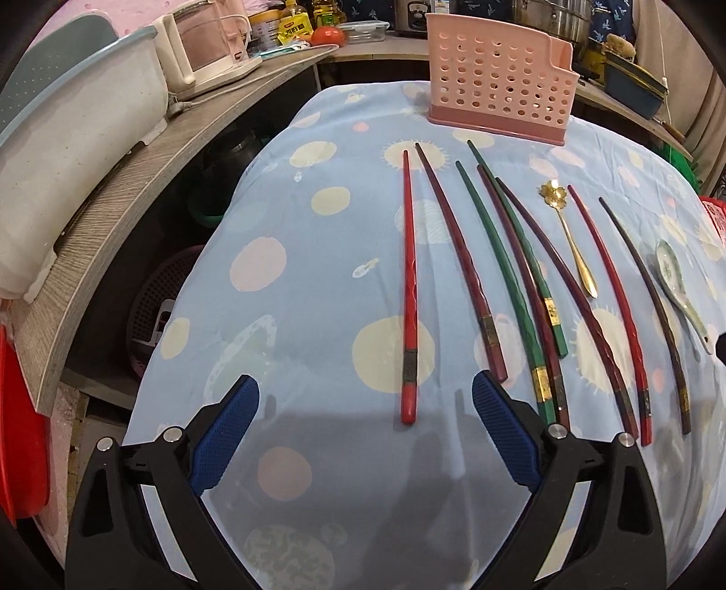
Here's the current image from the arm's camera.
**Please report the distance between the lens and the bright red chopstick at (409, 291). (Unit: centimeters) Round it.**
17

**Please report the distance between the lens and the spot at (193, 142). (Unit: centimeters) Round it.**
23

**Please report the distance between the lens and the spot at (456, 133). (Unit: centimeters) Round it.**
27

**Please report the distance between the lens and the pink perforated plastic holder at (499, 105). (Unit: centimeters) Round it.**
24

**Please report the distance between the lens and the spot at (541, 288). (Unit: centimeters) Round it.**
16

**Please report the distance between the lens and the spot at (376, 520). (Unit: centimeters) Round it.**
10

